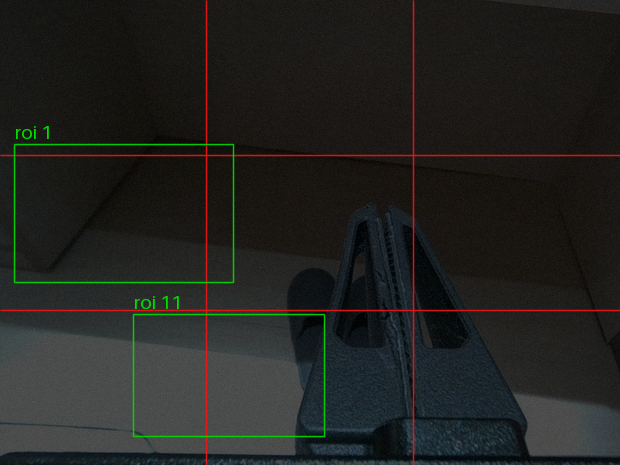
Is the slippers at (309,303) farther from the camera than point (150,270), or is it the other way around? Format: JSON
{"value": "point (150,270)"}
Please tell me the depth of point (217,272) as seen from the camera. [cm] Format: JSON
{"value_cm": 93.2}
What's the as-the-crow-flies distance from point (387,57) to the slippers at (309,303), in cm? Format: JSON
{"value_cm": 61.7}
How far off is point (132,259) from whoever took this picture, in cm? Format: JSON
{"value_cm": 96.1}
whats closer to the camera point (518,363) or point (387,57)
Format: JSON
{"value": "point (518,363)"}
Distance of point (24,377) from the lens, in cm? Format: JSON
{"value_cm": 77.9}
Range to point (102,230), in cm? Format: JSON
{"value_cm": 102.4}
